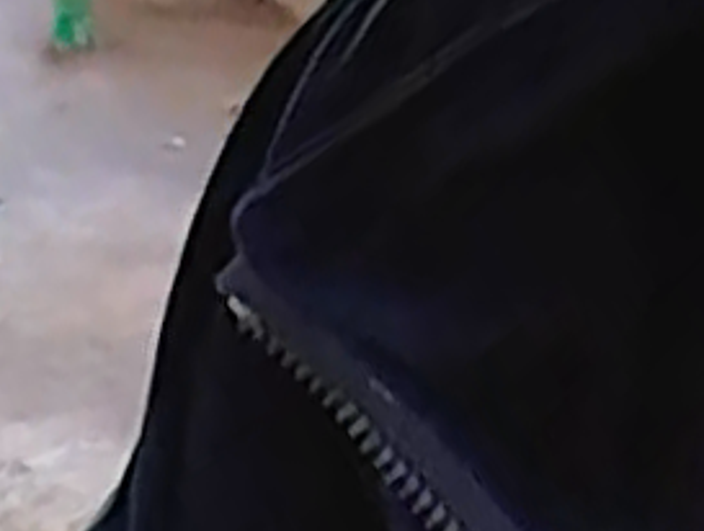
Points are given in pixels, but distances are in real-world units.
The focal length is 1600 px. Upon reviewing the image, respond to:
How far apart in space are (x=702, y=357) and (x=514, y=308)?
0.071ft

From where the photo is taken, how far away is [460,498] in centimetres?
19.1

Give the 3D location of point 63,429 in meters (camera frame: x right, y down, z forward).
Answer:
(-0.491, 0.278, 2.714)

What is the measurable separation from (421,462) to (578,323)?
2.6 cm

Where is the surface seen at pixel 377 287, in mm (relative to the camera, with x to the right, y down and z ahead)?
(3, 2, 181)

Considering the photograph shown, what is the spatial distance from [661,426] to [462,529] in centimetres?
2.9

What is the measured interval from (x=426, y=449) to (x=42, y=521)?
2.251 metres

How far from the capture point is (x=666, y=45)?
191 millimetres

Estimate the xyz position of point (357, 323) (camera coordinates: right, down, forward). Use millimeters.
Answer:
(1, 7, 184)

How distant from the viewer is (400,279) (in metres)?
0.181

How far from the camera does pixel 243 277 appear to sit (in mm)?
185

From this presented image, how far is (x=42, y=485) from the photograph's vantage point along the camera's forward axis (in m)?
2.484

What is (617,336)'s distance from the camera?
18.2cm

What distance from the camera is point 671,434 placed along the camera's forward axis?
0.179 meters

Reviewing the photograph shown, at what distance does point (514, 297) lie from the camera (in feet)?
0.602

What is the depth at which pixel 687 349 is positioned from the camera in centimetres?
18.0
